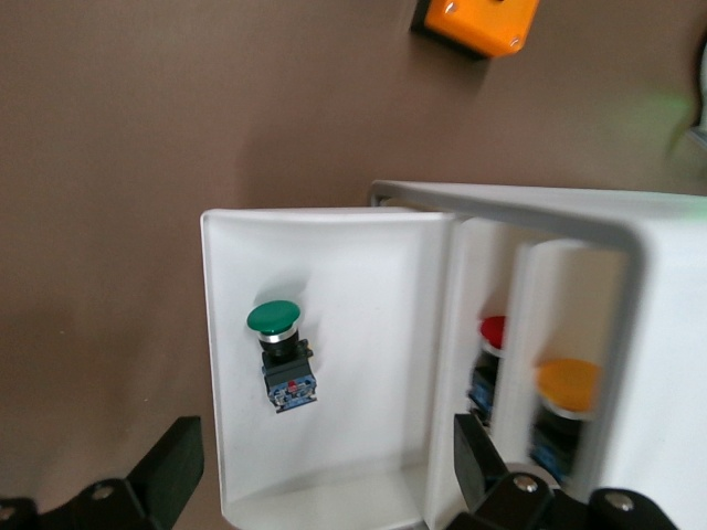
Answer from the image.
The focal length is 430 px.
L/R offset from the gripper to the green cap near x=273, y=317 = 4.6 centimeters to the left
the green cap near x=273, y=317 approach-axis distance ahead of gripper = 14.2 centimeters
